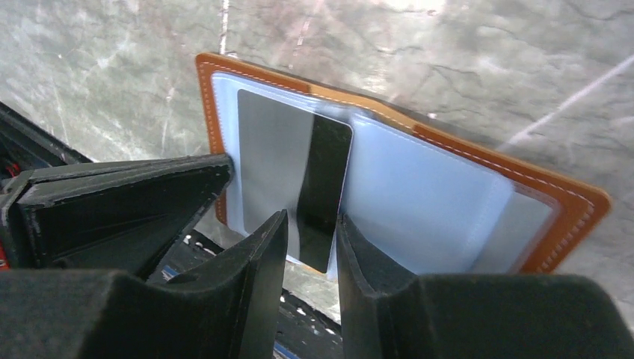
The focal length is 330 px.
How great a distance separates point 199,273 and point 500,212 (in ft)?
0.328

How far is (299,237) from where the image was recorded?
0.170 metres

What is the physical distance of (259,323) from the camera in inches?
3.41

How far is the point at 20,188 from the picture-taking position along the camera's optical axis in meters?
0.123

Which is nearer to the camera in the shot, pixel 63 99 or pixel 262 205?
pixel 262 205

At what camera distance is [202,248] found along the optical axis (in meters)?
0.234

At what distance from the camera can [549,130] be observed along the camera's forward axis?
100 mm

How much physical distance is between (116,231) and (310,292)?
0.114m

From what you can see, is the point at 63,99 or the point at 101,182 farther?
the point at 63,99

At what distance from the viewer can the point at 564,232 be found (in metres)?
0.109

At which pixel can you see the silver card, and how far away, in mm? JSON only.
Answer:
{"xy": [273, 149], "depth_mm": 150}

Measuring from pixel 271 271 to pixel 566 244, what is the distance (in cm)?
10.1

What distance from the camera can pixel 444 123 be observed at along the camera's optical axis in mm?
113

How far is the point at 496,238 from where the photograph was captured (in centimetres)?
11.9

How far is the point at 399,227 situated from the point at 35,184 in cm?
14.9

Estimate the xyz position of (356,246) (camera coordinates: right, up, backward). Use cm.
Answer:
(1.0, -2.1, -10.0)

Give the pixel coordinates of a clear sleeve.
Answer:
(419, 202)

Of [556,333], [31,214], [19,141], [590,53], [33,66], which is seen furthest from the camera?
[19,141]

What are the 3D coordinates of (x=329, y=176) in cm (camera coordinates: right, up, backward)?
(0.3, 0.0, -14.2)
